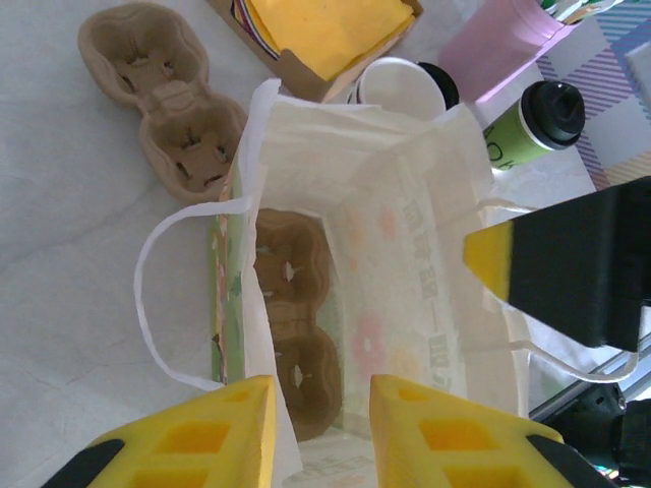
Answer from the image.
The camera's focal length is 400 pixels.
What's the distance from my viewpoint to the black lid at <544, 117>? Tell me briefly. Looks like 463 millimetres.
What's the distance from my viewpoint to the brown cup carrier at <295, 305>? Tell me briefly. Looks like 382 millimetres.
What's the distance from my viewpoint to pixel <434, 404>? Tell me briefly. Looks like 74 millimetres.
